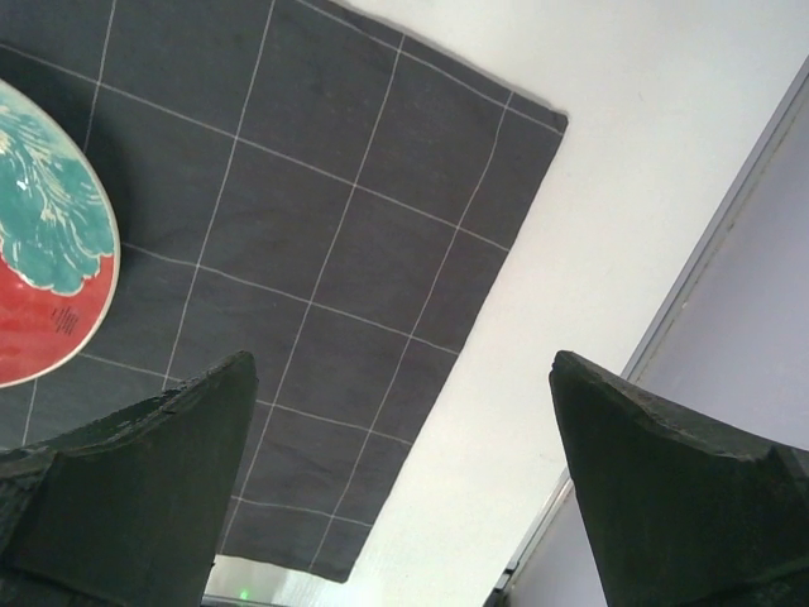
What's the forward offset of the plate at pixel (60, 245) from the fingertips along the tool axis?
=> 6.2in
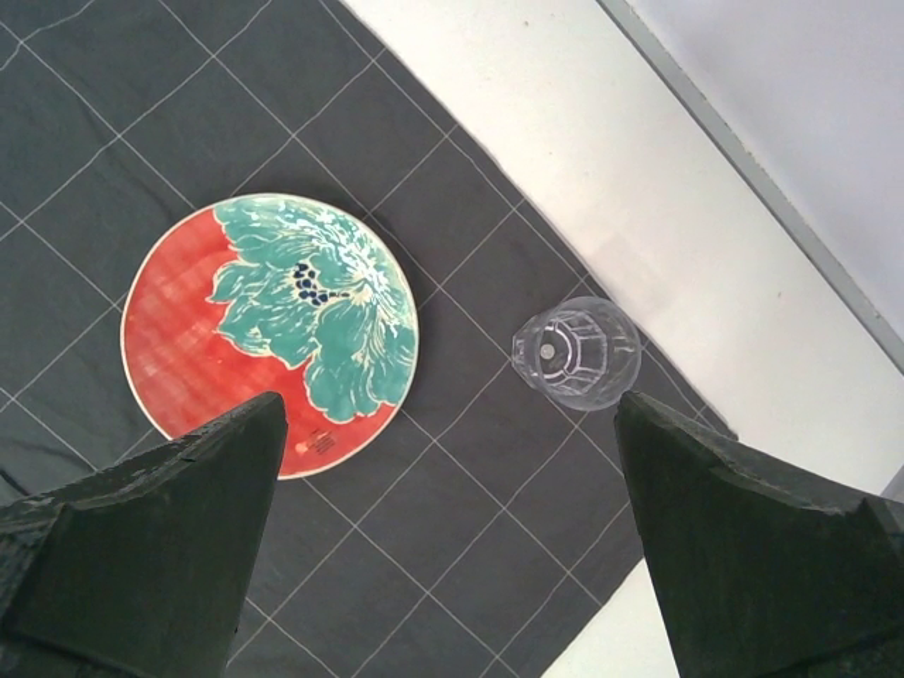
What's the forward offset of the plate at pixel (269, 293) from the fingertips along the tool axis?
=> 8.7in
